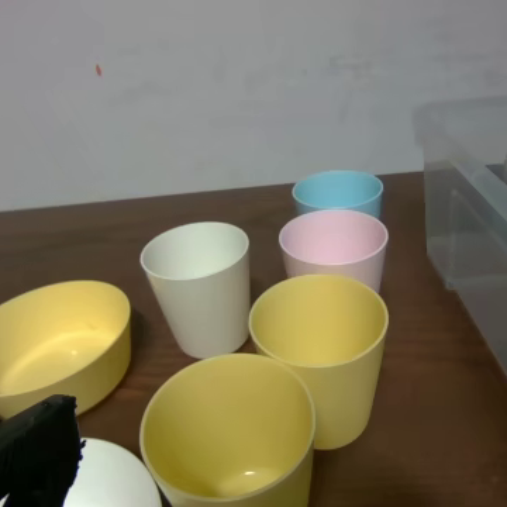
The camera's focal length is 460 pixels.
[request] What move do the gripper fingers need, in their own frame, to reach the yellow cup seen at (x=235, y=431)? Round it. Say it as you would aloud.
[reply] Left three centimetres / down twelve centimetres / forward eleven centimetres.
